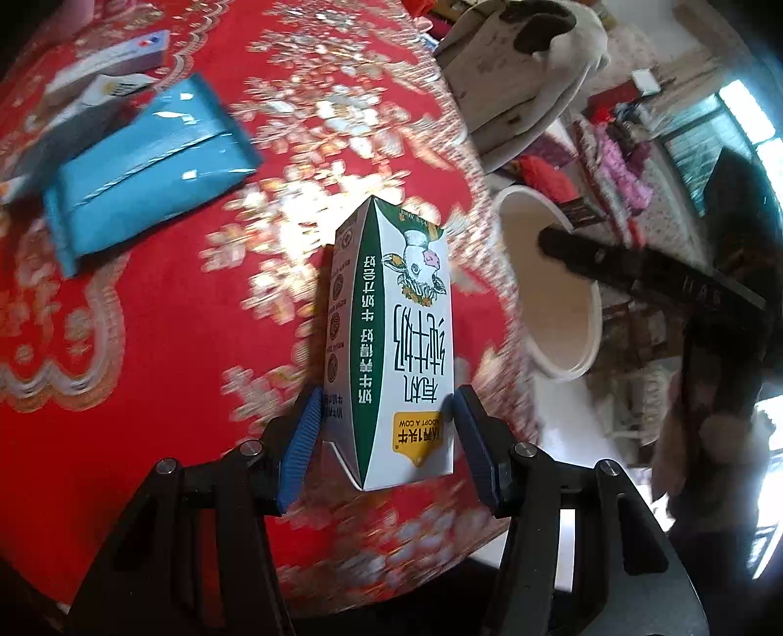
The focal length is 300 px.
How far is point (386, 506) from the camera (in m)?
0.139
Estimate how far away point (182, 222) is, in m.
0.121
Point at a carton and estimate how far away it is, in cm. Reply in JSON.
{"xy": [390, 350], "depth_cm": 10.7}
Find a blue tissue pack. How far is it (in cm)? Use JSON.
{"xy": [183, 151], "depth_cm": 10.9}
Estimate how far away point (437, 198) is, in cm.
20.3
